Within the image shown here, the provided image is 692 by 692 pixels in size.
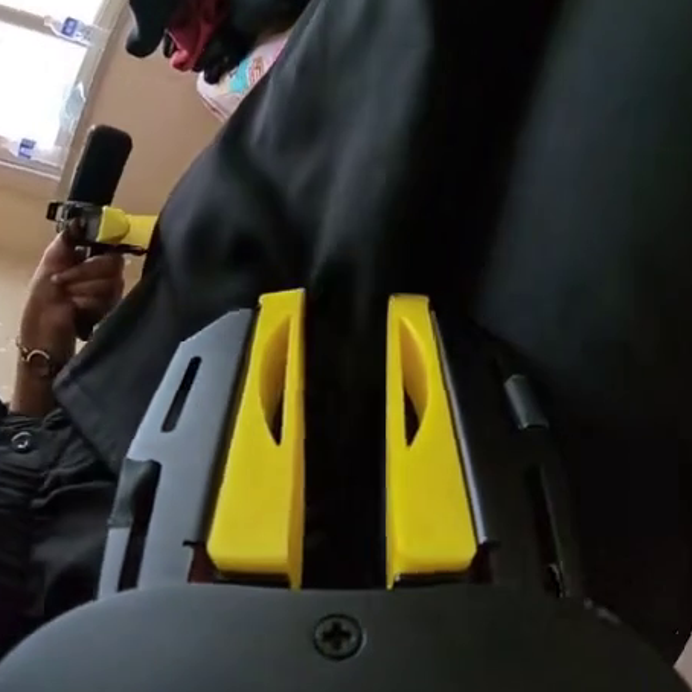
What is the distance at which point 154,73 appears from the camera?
4.282 ft

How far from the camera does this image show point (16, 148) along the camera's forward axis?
47.74 inches

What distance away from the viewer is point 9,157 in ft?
3.993

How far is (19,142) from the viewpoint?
1218 mm

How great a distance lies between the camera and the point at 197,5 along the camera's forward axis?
59.1cm
